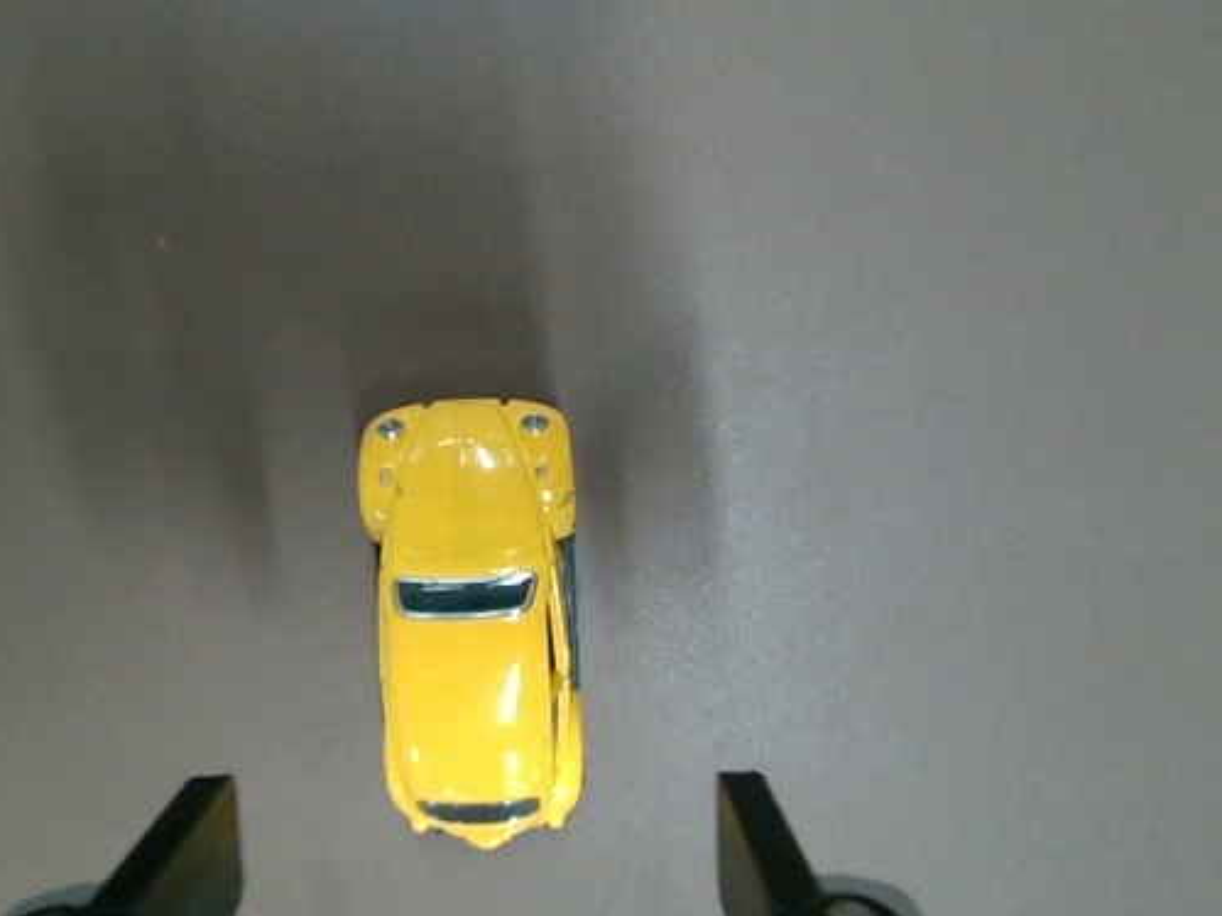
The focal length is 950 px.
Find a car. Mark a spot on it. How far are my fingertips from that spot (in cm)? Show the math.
Where the fingertips would meet: at (480, 797), depth ≈ 16.4 cm
Car: at (473, 650), depth ≈ 18.3 cm
Ahead = object depth − fingertip depth = 18.3 − 16.4 = 1.9 cm
Right of the fingertips ≈ -0.2 cm
Down from the fingertips ≈ -2.1 cm
Distance = √(ahead² + right² + down²) = √(1.9² + (-0.2)² + (-2.1)²) = 2.8 cm
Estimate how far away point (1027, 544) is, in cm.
22.6
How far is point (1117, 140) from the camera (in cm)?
21.1
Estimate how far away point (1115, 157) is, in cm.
21.1
